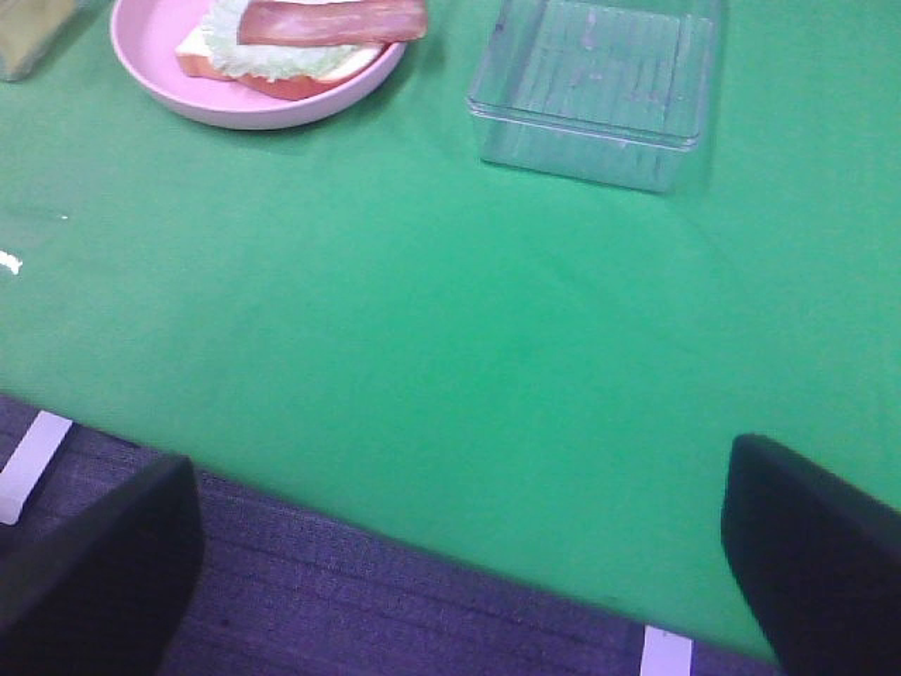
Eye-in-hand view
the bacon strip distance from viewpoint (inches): 18
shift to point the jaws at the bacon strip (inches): left by 4, then up by 3
